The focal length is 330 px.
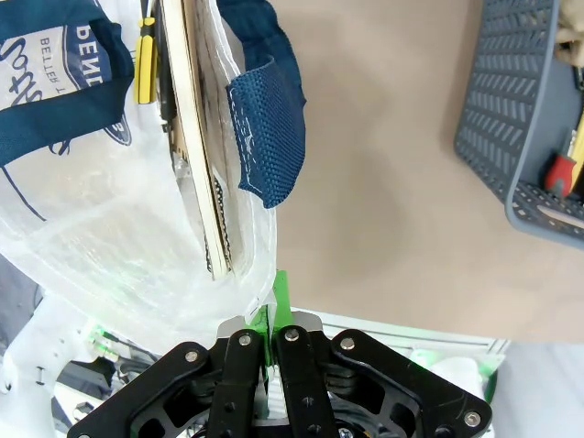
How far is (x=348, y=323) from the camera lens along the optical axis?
1.336ft

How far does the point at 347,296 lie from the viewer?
0.389m

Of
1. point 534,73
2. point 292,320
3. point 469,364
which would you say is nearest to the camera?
point 292,320

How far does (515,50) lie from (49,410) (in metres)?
0.812

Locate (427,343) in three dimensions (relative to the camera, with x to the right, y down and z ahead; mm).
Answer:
(264, 240, 577)

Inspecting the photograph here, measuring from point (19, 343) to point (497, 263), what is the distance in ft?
2.629

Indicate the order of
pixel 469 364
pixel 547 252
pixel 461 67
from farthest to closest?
pixel 469 364 > pixel 547 252 > pixel 461 67

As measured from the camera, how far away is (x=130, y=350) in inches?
25.75

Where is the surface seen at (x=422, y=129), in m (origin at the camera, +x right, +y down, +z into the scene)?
(0.127, -0.088, 0.301)

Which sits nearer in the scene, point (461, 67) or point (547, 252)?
point (461, 67)

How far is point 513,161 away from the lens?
174mm

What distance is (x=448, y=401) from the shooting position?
0.242ft

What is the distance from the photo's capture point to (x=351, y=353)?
9.7 centimetres

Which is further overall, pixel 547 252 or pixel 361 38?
pixel 547 252

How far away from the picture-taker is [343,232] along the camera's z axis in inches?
13.95

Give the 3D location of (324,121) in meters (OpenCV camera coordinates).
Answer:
(0.031, -0.094, 0.309)

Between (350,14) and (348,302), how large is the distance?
320 mm

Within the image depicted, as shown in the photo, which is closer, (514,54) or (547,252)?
(514,54)

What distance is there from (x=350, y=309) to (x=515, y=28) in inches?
13.75

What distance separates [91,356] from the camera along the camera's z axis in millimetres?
595

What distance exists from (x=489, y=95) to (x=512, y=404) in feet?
2.382

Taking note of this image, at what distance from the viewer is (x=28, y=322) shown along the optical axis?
0.509 meters

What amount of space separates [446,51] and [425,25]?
3.3 centimetres
